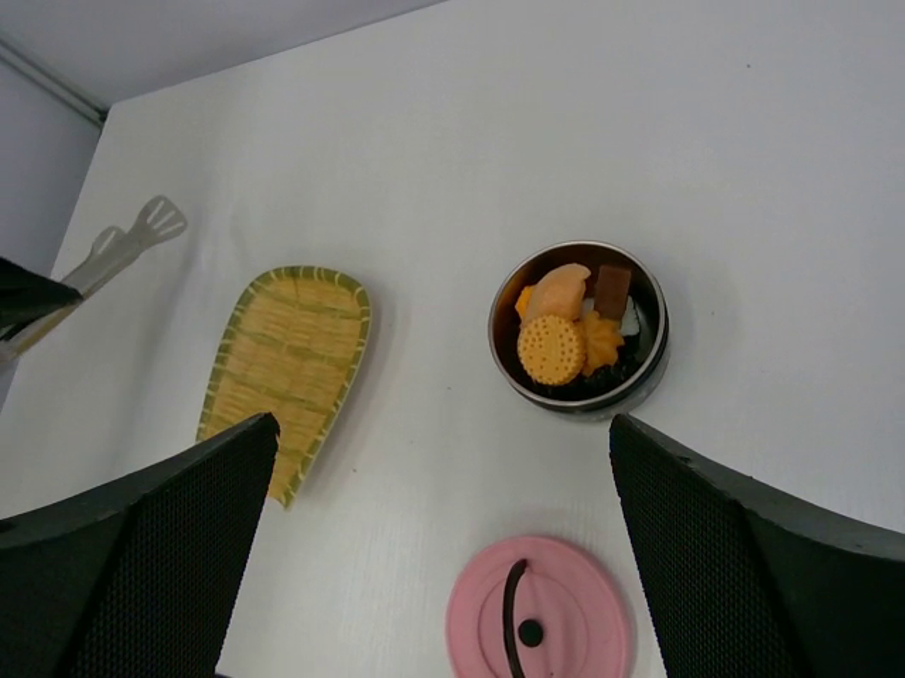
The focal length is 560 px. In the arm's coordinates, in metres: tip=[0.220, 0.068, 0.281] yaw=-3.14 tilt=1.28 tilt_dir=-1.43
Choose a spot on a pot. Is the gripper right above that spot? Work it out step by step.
Pot: at (587, 401)
Spot straight below the gripper: (603, 508)
Offset right in the image ≈ 0.006 m, ignoring height (the point only appears left of the landing spot because of the viewpoint)
Offset up in the image ≈ 0.058 m
Image right, in the arm's axes = (cos(yaw), sin(yaw)) = (cos(-3.14), sin(-3.14)) = (-1.000, -0.002)
Image up, in the arm's axes = (-sin(yaw), cos(yaw)) = (0.002, -1.000)
Move = offset right × image right + offset up × image up = 0.006 × (-1.000, -0.002) + 0.058 × (0.002, -1.000) = (-0.006, -0.058) m
New position = tip + move = (0.220, 0.068) + (-0.006, -0.058) = (0.214, 0.010) m
Distance to move = √((-0.006)² + (-0.058)²) = 0.058 m
Lined up (within 0.02 m)? 0.058 ≥ 0.02, so no
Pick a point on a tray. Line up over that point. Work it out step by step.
Tray: at (290, 359)
Spot straight below the gripper: (603, 508)
Offset right in the image ≈ -0.281 m
Offset up in the image ≈ 0.147 m
Image right, in the arm's axes = (cos(yaw), sin(yaw)) = (cos(-3.14), sin(-3.14)) = (-1.000, -0.002)
Image up, in the arm's axes = (-sin(yaw), cos(yaw)) = (0.002, -1.000)
Move = offset right × image right + offset up × image up = -0.281 × (-1.000, -0.002) + 0.147 × (0.002, -1.000) = (0.281, -0.146) m
New position = tip + move = (0.220, 0.068) + (0.281, -0.146) = (0.501, -0.078) m
Distance to move = √(0.281² + (-0.146)²) = 0.317 m
Lined up to begin with (within 0.02 m)? 0.317 ≥ 0.02, so no
